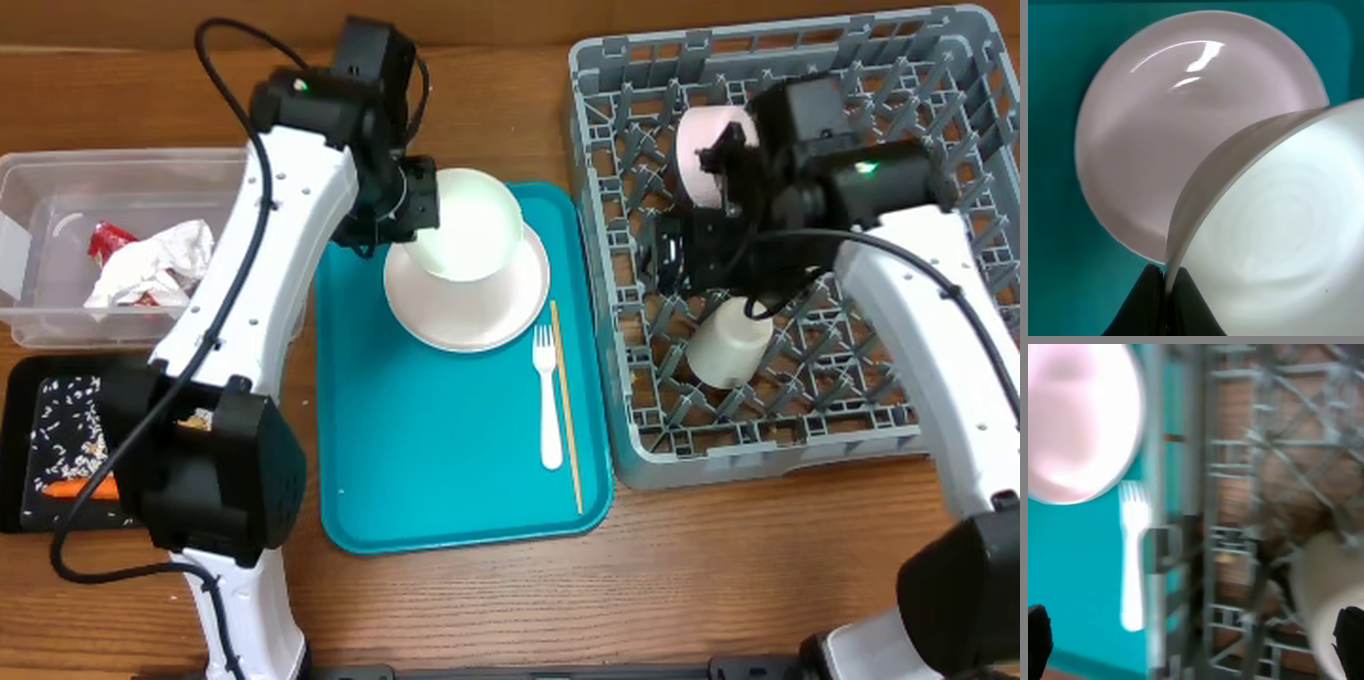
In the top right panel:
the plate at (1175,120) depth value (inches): 9.0
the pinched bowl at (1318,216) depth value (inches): 5.5
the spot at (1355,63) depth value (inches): 9.8
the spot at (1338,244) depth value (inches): 5.7
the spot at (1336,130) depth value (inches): 4.8
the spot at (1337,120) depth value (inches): 4.7
